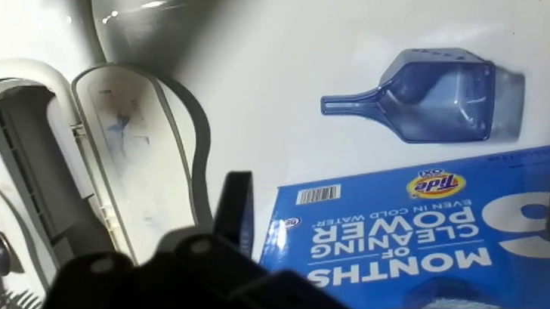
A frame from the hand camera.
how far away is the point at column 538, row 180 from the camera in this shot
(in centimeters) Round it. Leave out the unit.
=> 43
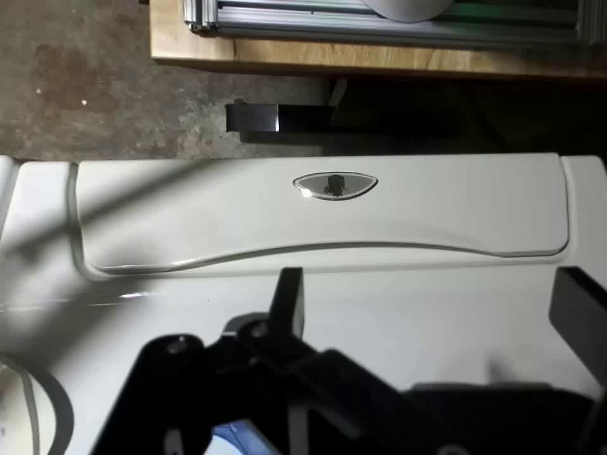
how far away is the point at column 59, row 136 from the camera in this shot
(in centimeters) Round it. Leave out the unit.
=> 130
